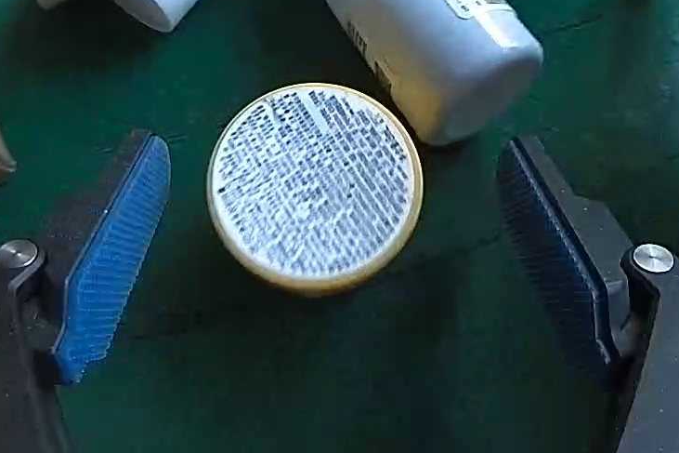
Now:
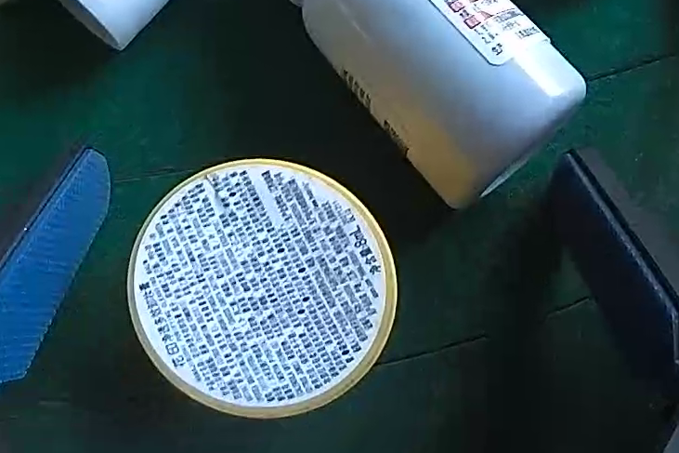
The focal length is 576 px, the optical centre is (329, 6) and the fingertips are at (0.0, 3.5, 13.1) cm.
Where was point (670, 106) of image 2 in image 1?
[629, 48]
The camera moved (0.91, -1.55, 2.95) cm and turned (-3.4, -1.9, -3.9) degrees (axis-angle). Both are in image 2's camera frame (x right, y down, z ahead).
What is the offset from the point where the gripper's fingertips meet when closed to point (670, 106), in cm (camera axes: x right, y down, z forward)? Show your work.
Same point in image 1: (629, 48)
Lens distortion: too large to triangulate
Depth by eye ≈ 12.7 cm
Right of the camera ≈ 8.7 cm
Down from the camera ≈ 2.6 cm
From the fingertips = (right, down, depth) − fingertips = (8.7, 2.6, 12.7) − (0.0, 3.5, 13.1) = (8.7, -0.9, -0.4) cm
Between the fingers? no
